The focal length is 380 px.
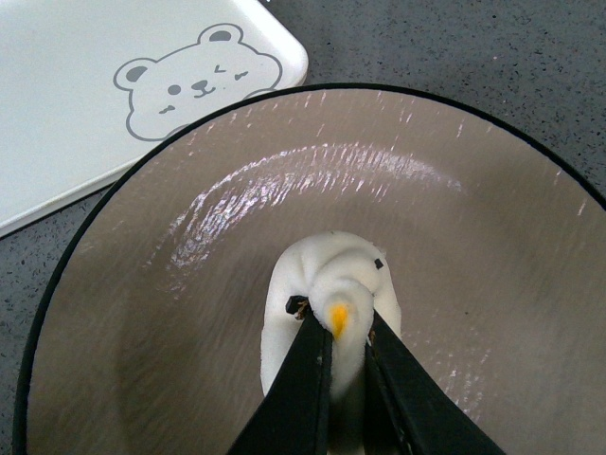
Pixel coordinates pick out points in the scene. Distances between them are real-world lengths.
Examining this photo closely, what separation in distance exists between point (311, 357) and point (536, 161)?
0.133 meters

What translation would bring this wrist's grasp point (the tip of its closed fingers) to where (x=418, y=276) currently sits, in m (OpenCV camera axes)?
(0.040, -0.003, 0.059)

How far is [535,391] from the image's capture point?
128 mm

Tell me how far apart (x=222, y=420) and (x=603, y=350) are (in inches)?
5.16

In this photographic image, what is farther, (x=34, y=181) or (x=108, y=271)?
(x=34, y=181)

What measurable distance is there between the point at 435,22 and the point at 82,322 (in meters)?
0.296

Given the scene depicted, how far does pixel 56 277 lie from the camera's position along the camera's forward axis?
0.139 meters

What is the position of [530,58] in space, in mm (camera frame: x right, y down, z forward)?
(154, -119, 253)

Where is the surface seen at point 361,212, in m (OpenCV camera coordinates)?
(0.027, -0.010, 0.177)

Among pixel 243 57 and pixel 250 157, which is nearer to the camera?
pixel 250 157

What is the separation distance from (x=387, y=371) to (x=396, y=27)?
0.280 metres

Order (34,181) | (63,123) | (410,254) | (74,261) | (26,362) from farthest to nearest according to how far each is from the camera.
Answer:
(63,123) > (34,181) > (410,254) > (74,261) > (26,362)

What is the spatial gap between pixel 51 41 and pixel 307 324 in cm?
37.2

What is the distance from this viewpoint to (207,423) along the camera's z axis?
0.445 feet

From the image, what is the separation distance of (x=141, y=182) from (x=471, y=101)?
0.199 m

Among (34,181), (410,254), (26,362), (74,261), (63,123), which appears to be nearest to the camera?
(26,362)

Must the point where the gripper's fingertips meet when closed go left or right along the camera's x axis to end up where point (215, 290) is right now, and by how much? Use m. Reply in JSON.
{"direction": "left", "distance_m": 0.047}

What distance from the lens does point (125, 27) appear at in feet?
1.058

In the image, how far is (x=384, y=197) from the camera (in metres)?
0.177

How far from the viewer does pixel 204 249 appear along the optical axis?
0.169 meters

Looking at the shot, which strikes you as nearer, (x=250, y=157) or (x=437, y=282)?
(x=437, y=282)

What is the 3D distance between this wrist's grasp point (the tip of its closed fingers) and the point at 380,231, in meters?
0.078

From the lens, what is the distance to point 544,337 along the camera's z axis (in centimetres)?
13.4

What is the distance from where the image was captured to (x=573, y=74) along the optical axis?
9.60 inches

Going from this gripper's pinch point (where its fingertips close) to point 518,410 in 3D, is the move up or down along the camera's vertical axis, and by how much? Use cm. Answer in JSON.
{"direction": "down", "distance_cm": 3.9}

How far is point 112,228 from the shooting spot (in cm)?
15.4

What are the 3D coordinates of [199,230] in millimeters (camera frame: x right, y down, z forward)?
(-47, -1, 171)
